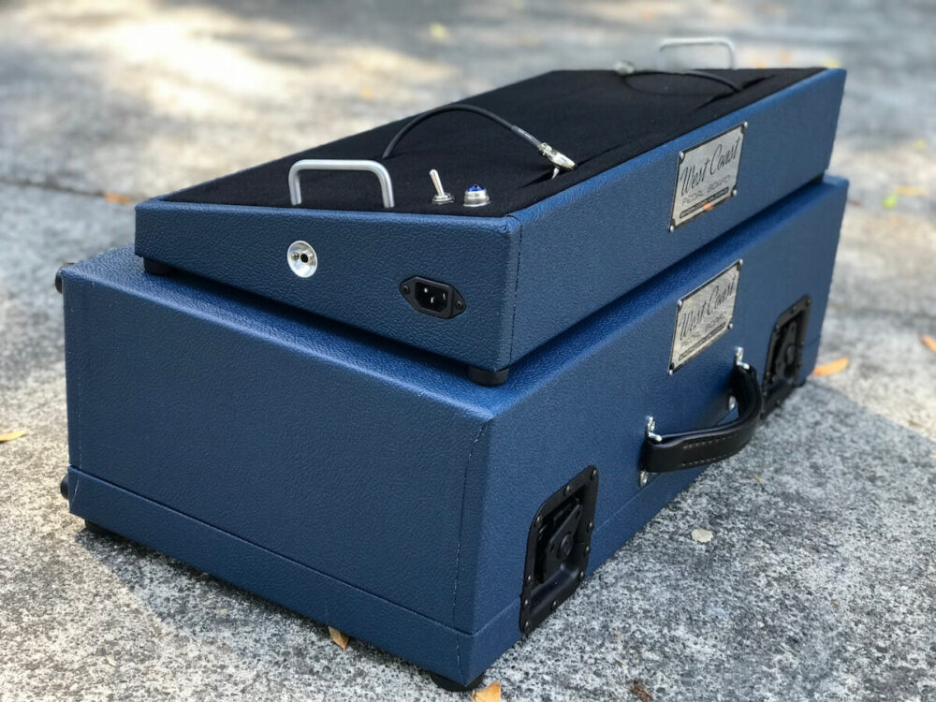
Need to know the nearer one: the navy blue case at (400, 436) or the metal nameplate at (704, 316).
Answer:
the navy blue case
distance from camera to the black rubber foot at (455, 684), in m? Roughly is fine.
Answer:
1.53 meters
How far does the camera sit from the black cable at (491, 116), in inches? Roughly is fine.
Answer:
61 inches
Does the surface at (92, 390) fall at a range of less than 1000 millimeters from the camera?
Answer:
no
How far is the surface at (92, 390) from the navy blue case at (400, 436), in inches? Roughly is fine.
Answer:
12 inches
